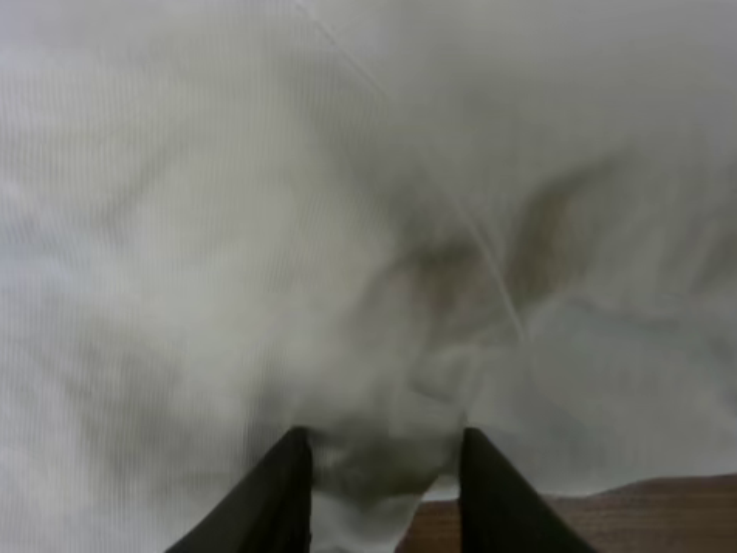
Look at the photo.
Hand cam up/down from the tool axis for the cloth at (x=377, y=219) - up
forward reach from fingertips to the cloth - 1.6 centimetres
